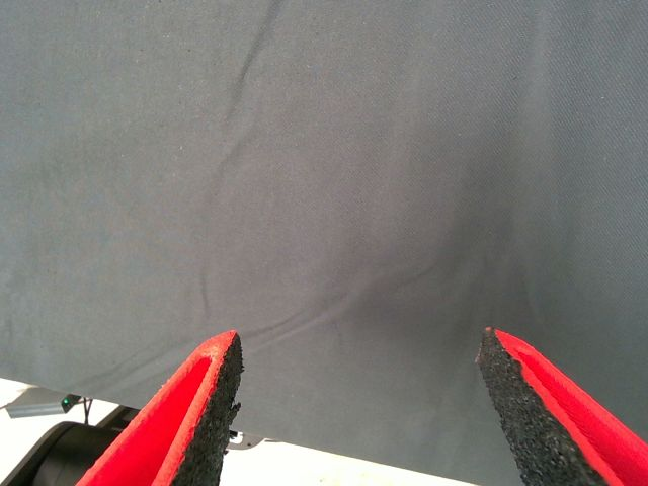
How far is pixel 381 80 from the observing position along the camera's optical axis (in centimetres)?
17.8

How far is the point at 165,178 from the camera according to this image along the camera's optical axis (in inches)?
7.86

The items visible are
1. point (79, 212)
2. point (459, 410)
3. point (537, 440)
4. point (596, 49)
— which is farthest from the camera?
point (459, 410)

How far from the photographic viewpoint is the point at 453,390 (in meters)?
0.227

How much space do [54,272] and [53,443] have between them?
389mm

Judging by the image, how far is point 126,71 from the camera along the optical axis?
18.4cm

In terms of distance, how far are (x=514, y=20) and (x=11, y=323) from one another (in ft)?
1.041

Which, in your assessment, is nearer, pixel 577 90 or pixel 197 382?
pixel 197 382

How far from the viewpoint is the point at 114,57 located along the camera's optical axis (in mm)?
183

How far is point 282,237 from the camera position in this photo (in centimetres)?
20.6

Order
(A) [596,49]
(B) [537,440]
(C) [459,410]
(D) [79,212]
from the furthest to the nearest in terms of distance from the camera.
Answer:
(C) [459,410] → (D) [79,212] → (A) [596,49] → (B) [537,440]

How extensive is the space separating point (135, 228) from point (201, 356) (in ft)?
0.495

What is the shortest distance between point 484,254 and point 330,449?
15.6cm

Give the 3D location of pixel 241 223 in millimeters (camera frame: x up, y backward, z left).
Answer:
(14, -205, 45)

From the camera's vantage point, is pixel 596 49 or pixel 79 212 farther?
pixel 79 212

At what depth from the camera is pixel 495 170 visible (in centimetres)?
18.6

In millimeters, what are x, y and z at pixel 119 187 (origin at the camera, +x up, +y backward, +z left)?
(33, -203, 109)

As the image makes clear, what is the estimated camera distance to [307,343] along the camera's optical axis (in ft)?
0.739

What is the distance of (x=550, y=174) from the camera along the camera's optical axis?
18.5 centimetres

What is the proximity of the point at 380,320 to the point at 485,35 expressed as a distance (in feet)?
0.481

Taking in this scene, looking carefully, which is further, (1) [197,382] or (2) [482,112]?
(2) [482,112]

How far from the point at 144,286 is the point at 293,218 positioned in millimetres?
96

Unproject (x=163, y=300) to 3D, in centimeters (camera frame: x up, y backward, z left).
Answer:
(-2.8, -22.2, 9.4)
